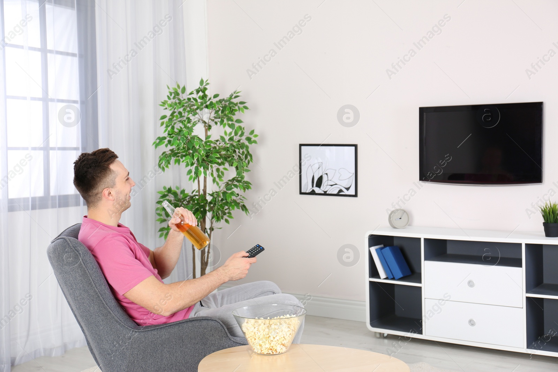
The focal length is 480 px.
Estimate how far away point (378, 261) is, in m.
3.10
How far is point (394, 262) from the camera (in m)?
3.11
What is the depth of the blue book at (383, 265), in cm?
311.5
